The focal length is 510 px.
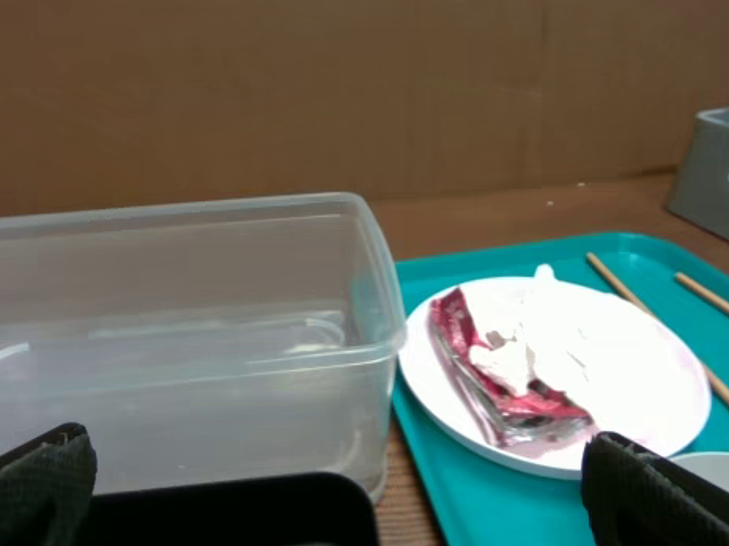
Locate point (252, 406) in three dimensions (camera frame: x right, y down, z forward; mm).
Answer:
(-49, 59, 223)

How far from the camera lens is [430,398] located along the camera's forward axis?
315 millimetres

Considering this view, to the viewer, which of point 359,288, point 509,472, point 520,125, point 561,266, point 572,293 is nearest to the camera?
point 509,472

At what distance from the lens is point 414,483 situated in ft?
0.917

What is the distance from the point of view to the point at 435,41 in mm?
543

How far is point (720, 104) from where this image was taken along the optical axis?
2.103 feet

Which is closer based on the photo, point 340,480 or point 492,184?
point 340,480

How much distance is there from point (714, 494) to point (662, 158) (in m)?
0.700

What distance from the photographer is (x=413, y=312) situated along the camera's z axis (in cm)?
37.9

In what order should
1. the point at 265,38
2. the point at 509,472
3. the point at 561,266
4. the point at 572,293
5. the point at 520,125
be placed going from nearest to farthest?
the point at 509,472 < the point at 572,293 < the point at 561,266 < the point at 265,38 < the point at 520,125

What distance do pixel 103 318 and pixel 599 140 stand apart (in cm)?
58.2

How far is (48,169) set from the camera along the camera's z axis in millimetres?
546

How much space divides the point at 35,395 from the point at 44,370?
0.180 m

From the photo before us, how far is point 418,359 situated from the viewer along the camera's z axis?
344mm

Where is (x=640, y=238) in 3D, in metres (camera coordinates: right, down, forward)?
(0.256, -0.032, 0.486)

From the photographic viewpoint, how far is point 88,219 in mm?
345

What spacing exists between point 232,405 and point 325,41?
0.426m

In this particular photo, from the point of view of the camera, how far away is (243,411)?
0.223 metres

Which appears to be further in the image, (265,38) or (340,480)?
(265,38)

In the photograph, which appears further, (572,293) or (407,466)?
(572,293)

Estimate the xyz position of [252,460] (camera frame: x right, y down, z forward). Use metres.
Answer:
(-0.054, 0.091, 0.245)

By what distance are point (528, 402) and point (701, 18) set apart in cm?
53.9

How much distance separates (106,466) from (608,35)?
0.628m
